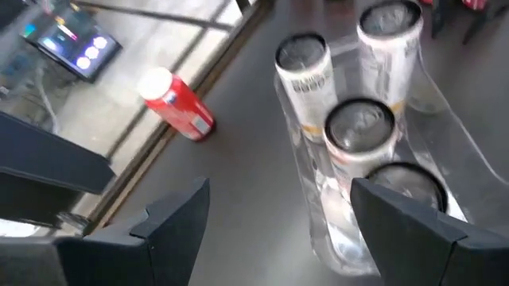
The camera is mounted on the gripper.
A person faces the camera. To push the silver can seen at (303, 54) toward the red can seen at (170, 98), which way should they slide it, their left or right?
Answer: right
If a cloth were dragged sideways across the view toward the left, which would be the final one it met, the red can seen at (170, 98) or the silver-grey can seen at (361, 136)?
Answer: the red can
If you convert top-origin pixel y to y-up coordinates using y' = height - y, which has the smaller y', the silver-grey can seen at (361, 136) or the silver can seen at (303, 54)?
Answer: the silver-grey can
